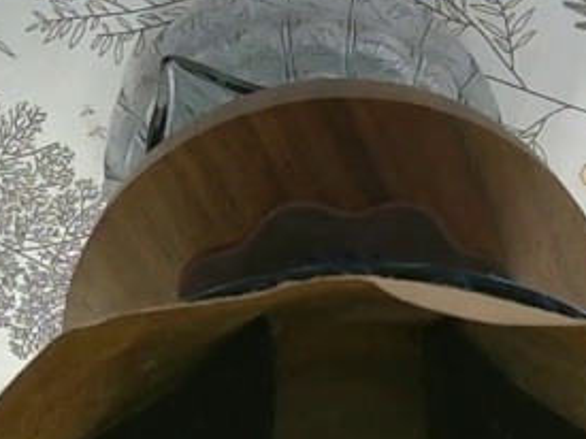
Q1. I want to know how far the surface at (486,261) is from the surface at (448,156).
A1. ~1.6 cm

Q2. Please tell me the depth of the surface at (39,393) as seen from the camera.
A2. ~9.5 cm

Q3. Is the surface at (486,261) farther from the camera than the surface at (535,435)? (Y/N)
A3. Y

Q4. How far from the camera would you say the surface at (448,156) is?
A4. ~12.0 cm

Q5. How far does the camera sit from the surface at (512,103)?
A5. ~24.6 cm

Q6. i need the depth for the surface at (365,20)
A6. ~21.2 cm

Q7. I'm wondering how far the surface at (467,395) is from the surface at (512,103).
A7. ~16.0 cm

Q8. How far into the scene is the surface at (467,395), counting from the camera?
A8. ~10.2 cm

